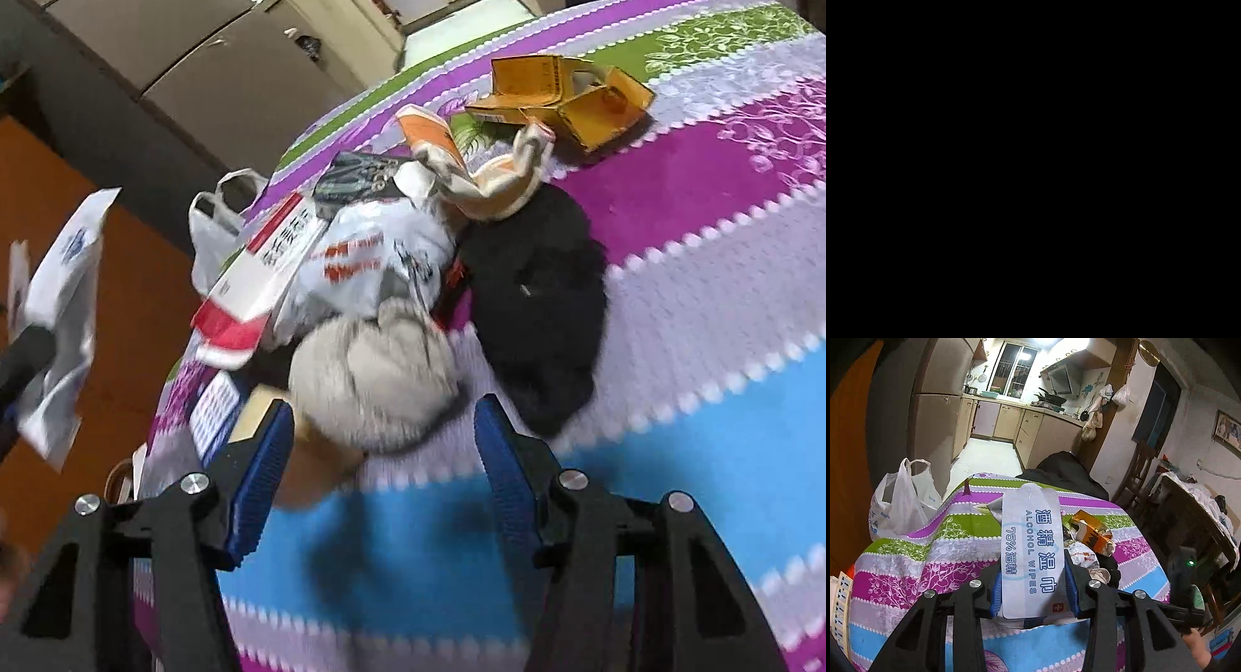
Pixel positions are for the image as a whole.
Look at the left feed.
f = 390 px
hey which is further back, point x=295, y=123 or the grey crumpled wad @ x=376, y=376
=> Point x=295, y=123.
Find out if the black cloth @ x=540, y=300 is farther than 50 millimetres from the camera
True or false?
=> True.
I'd like the distance from the camera to point x=84, y=253.
=> About 131 millimetres.
If you measured straight from the crushed orange-white carton @ x=492, y=192 to the white printed bag @ x=376, y=262 with a ruler, what would you get?
=> About 51 millimetres.
Guess how far the crushed orange-white carton @ x=492, y=192 is from the lens.
=> About 126 millimetres.
